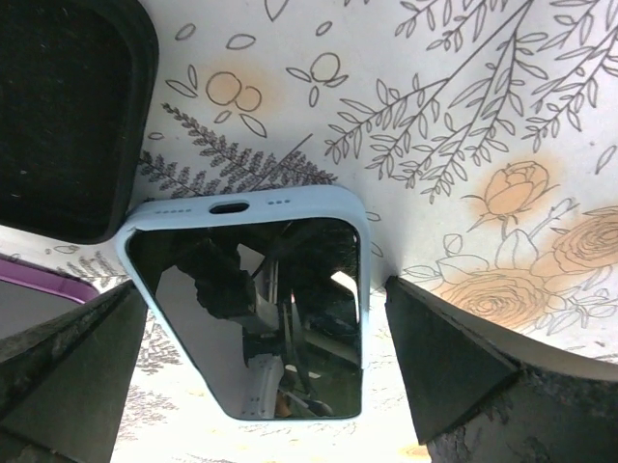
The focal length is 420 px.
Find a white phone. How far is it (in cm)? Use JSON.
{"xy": [226, 256], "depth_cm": 12.8}
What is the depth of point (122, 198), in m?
0.118
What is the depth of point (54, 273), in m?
0.157
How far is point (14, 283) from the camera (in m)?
0.150
